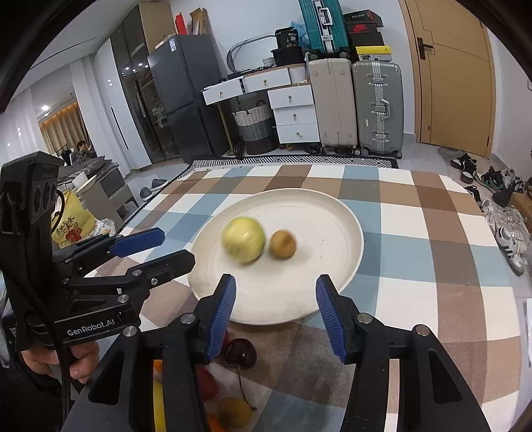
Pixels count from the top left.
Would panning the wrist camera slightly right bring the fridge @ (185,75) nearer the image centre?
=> No
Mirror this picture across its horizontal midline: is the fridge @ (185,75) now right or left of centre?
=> Left
